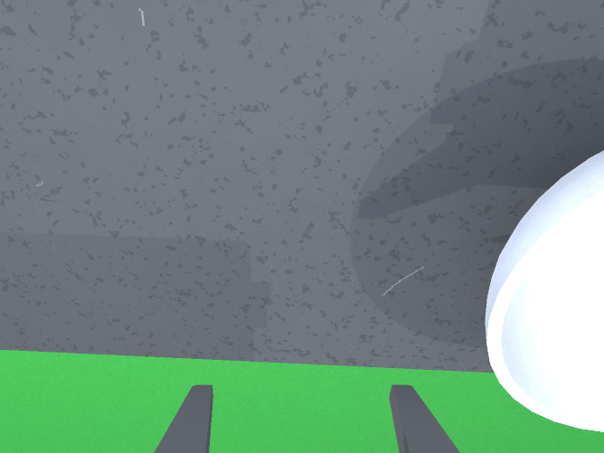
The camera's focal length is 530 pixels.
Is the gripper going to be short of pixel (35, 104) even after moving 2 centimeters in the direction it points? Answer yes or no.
Yes
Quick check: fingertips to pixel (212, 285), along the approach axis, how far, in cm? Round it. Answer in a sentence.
Along the tool axis, pixel (212, 285) sits beyond the tool tip by 4 centimeters.
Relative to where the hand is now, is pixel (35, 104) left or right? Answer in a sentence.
To bring the tool in line with pixel (35, 104), nudge it left.
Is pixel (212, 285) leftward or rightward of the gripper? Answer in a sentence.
Pixel (212, 285) lies to the gripper's left.
